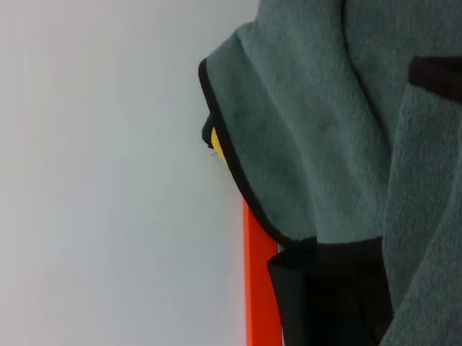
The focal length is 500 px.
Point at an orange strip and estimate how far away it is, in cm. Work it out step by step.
Pixel: (264, 324)
Endpoints: (246, 298), (274, 296)
Size in pixels = sqrt((274 - 246)^2 + (298 - 296)^2) = 28 px
True size: about 1.9 cm
Depth = focal length * true size / size in pixels = 500 * 1.9 / 28 = 33.9 cm
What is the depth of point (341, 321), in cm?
31.0
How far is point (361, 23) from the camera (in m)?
0.228
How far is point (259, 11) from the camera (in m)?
0.299
